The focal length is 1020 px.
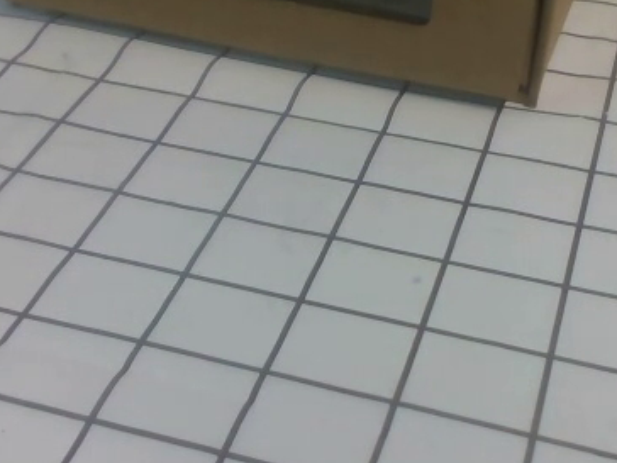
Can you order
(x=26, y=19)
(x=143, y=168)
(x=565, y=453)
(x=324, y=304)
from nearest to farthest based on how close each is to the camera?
(x=565, y=453), (x=324, y=304), (x=143, y=168), (x=26, y=19)

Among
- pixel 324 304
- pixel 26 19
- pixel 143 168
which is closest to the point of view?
pixel 324 304

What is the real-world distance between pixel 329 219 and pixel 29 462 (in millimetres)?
161

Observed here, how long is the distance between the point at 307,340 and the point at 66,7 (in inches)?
10.49

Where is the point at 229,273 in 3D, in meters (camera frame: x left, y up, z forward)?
(0.031, -0.017, 0.404)

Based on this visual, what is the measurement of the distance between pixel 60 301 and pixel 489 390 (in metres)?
0.17

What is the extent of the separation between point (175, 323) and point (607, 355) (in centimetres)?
16.0

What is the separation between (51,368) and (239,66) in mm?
214

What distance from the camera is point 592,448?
33.5 centimetres

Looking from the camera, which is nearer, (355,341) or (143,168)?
(355,341)

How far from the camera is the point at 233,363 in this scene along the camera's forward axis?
1.201ft

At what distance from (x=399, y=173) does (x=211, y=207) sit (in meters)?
0.09

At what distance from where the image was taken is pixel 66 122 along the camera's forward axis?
48.6 centimetres

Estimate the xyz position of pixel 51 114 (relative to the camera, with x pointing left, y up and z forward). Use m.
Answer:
(0.120, 0.054, 0.492)

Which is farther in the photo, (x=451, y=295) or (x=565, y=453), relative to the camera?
(x=451, y=295)

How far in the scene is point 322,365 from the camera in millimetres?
365

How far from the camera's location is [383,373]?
362 mm

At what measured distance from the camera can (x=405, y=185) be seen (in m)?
0.45

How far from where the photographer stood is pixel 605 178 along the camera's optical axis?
1.477ft

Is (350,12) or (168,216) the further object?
(350,12)

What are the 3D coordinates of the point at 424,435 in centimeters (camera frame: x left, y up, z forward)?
(-3.9, -6.9, 34.0)

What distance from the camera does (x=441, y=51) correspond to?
0.49 metres

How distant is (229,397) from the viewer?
35.4 cm
